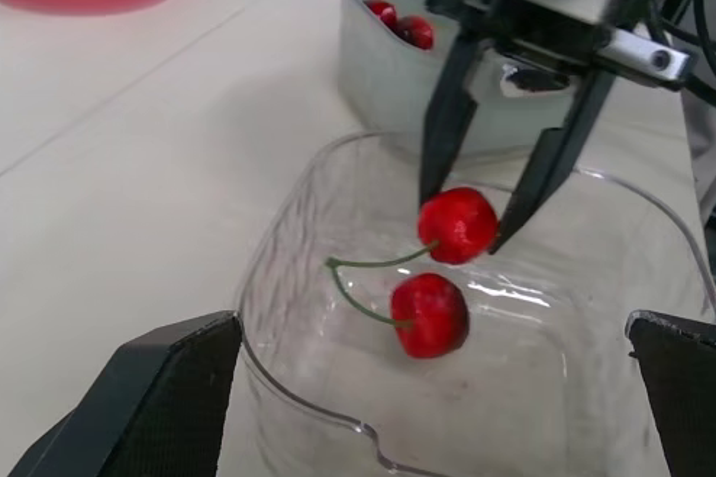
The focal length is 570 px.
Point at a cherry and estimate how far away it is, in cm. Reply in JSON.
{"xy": [457, 219], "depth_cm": 21.5}
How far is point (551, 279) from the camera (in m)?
0.303
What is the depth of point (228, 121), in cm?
37.5
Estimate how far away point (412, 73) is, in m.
0.318
